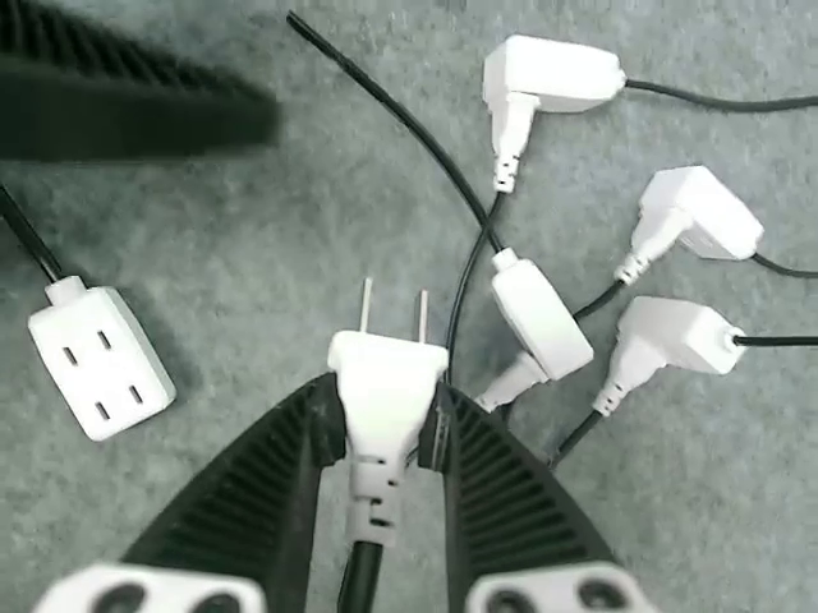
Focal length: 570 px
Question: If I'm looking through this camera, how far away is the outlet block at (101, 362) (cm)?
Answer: The depth is 20.3 cm.

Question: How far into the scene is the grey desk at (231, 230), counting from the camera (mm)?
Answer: About 228 mm.

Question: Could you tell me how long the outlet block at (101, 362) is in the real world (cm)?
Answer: I make the outlet block at (101, 362) about 5.8 cm.

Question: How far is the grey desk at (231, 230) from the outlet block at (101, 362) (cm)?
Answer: Best guess: 6.7 cm.

